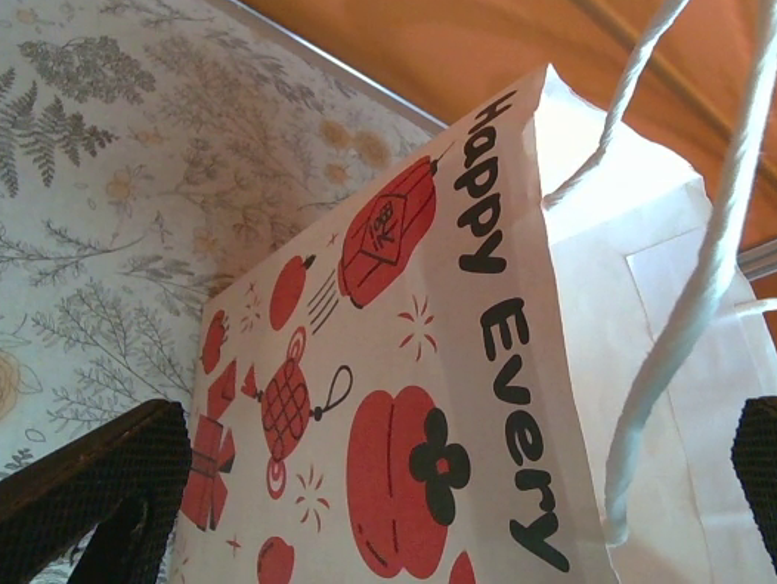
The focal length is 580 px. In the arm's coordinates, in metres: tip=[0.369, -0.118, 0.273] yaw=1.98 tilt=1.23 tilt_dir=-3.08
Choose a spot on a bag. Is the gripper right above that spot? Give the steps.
Bag: pixel (415, 377)
Spot straight below the gripper: (52, 560)
Error right in the picture ≈ 0.040 m
Error up in the picture ≈ 0.037 m
Picture right, in the arm's axes = (cos(yaw), sin(yaw)) = (cos(1.98), sin(1.98)) = (-0.398, 0.917)
Picture up, in the arm's axes = (-sin(yaw), cos(yaw)) = (-0.917, -0.398)
Move = error right × picture right + error up × picture up = 0.040 × (-0.398, 0.917) + 0.037 × (-0.917, -0.398) = (-0.050, 0.022) m
Target = tip + move = (0.369, -0.118) + (-0.050, 0.022) = (0.319, -0.096) m
Distance to move = √((-0.050)² + 0.022²) = 0.055 m
Lined up (within 0.02 m)? 0.055 ≥ 0.02, so no
